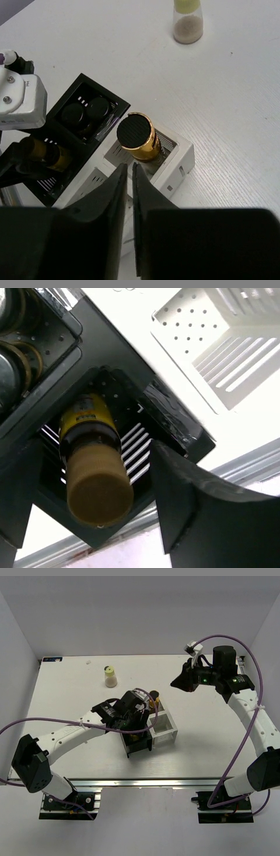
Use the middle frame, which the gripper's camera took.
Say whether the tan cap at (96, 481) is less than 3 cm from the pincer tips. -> No
